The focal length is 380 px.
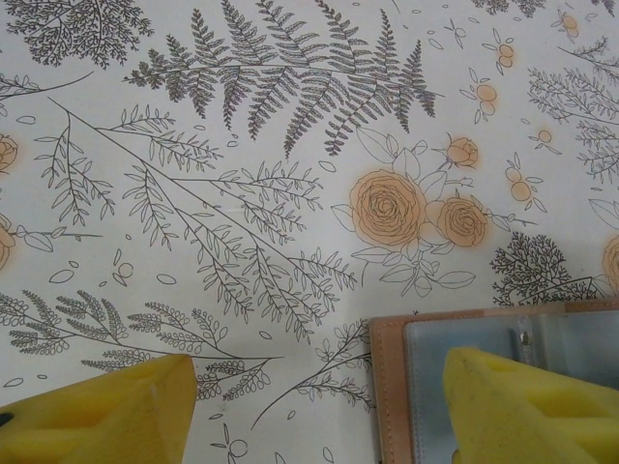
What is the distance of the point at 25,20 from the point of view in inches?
6.74

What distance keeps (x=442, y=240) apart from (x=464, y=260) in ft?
0.050

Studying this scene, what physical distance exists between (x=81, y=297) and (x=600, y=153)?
287mm

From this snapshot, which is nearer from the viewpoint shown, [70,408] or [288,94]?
[70,408]

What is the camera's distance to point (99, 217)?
157 mm

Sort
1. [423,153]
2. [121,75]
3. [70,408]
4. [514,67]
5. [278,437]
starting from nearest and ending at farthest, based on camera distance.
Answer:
[70,408], [278,437], [121,75], [423,153], [514,67]

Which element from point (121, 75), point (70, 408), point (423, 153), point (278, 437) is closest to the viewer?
point (70, 408)

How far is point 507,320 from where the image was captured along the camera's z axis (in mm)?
182

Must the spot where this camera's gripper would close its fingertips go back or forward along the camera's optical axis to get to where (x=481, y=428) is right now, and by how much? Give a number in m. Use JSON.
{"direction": "back", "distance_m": 0.019}

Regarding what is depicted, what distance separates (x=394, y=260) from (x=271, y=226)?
61 millimetres

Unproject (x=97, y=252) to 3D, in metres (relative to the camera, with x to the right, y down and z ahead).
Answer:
(-0.089, 0.008, 0.154)

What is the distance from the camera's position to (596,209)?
214 mm

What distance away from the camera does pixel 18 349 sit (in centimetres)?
14.0

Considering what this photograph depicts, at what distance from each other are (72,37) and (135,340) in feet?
0.469

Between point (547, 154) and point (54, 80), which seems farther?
point (547, 154)

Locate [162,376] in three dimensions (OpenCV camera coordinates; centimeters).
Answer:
(-3.1, 3.0, 7.8)

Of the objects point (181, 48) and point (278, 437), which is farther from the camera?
point (181, 48)

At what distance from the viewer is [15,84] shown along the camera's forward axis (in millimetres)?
163

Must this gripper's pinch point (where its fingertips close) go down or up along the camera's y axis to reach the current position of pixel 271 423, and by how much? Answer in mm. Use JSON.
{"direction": "down", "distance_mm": 43}

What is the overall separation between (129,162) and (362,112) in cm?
11.6

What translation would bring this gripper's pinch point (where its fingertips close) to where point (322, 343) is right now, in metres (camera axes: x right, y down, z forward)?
(0.002, 0.014, 0.070)

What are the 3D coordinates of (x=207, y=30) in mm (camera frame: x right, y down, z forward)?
(-53, -103, 190)

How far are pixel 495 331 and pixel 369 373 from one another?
0.066m

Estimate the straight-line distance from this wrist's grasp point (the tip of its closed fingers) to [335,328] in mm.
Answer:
74

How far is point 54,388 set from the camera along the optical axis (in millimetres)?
139

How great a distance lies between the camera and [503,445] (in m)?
0.067

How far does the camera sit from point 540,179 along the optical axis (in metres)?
0.211
